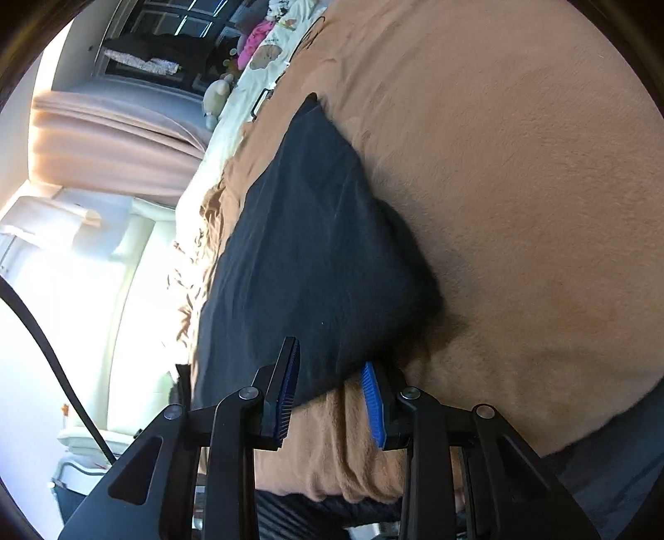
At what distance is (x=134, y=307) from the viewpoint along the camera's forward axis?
1.073 meters

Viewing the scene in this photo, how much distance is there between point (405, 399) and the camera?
72mm

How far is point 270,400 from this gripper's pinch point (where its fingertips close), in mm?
60

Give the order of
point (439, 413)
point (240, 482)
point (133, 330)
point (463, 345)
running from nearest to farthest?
point (240, 482) → point (439, 413) → point (463, 345) → point (133, 330)

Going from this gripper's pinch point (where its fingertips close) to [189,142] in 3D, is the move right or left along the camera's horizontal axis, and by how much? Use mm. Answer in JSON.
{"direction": "left", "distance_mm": 744}

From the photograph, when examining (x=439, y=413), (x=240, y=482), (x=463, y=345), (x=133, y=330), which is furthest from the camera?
(x=133, y=330)

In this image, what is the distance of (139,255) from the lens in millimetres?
1252

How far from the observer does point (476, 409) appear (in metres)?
0.065

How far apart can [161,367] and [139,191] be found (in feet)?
3.333

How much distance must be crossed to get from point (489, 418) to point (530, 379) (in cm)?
2.2

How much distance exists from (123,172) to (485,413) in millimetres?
1704

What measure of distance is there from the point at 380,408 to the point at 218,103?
1.683 meters

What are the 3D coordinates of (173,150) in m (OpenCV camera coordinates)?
(-0.843, -0.716, 1.108)

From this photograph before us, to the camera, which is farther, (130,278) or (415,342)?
(130,278)

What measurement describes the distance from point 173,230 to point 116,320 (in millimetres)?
722

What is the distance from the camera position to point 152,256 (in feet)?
4.242

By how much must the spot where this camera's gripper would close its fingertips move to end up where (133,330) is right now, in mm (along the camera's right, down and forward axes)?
(-952, 194, 871)

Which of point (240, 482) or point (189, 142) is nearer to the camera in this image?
point (240, 482)

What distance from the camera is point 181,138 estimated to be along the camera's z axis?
1.070 m

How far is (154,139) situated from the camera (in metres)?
0.985

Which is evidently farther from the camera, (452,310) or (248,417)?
(452,310)

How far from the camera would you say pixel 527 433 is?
0.060 m

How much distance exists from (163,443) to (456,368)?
4.03 inches

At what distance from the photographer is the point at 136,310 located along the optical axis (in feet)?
3.503

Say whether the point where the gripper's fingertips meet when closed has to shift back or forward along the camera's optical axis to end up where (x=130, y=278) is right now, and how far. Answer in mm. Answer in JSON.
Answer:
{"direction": "forward", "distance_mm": 1024}

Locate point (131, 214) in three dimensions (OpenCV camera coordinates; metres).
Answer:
(-1.371, -0.476, 1.392)

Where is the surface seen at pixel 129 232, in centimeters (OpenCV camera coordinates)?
(-127.0, -32.0, 128.9)
